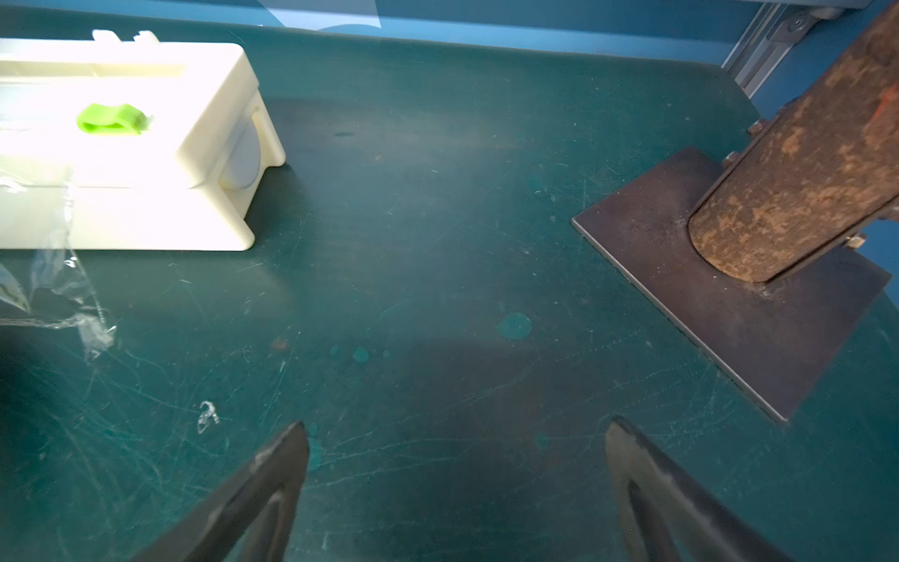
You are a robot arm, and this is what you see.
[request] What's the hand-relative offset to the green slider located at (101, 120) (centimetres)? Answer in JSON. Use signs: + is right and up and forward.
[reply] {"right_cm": -16.0, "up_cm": 8.1, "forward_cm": 9.3}
